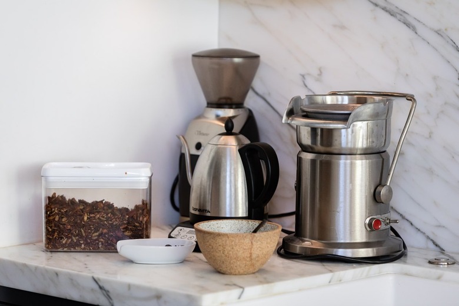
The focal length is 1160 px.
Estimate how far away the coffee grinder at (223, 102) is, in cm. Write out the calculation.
Edge pixels: (206, 50), (185, 229)
Real span: about 34.8 cm
Span in pixels = sqrt((206 - 185)^2 + (229 - 50)^2) = 180 px
Depth = focal length * real span / span in pixels = 1160 * 34.8 / 180 = 224.3 cm
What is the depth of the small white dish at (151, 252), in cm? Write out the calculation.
Edge pixels: (116, 250), (193, 250)
Real span: about 12.6 cm
Span in pixels = 193 - 116 = 77 px
Depth = focal length * real span / span in pixels = 1160 * 12.6 / 77 = 189.8 cm
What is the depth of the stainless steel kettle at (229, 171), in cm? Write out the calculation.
Edge pixels: (228, 117), (228, 218)
Real span: about 17.9 cm
Span in pixels = 218 - 117 = 101 px
Depth = focal length * real span / span in pixels = 1160 * 17.9 / 101 = 205.6 cm
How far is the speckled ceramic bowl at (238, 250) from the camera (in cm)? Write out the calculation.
Edge pixels: (195, 236), (280, 236)
Real span: about 13.5 cm
Span in pixels = 280 - 195 = 85 px
Depth = focal length * real span / span in pixels = 1160 * 13.5 / 85 = 184.2 cm
